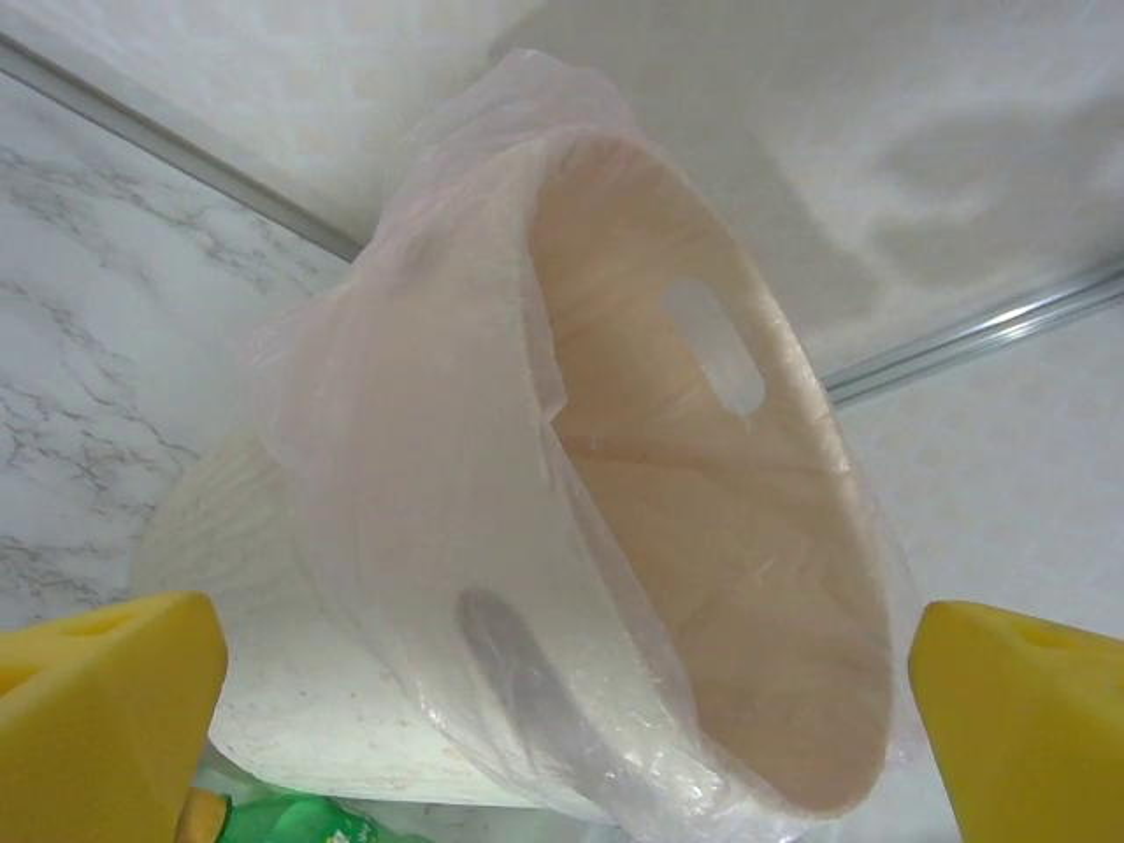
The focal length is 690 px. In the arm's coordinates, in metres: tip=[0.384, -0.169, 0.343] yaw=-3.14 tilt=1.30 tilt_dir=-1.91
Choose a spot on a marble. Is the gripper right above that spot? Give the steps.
Marble: pixel (134, 271)
Going straight down, the gripper lands: left of the image
Error right in the image ≈ -0.029 m (measured in the arm's xy plane; from this camera angle, the point appears right of the landing spot)
Error up in the image ≈ 0.280 m
Image right, in the arm's axes = (cos(yaw), sin(yaw)) = (cos(-3.14), sin(-3.14)) = (-1.000, -0.002)
Image up, in the arm's axes = (-sin(yaw), cos(yaw)) = (0.002, -1.000)
Move = error right * image right + error up * image up = -0.029 * (-1.000, -0.002) + 0.280 * (0.002, -1.000) = (0.030, -0.280) m
Goal = tip + move = (0.384, -0.169) + (0.030, -0.280) = (0.414, -0.449) m
Distance to move = sqrt(0.030^2 + (-0.280)^2) = 0.282 m
Lined up (within 0.02 m)? 0.282 >= 0.02, so no
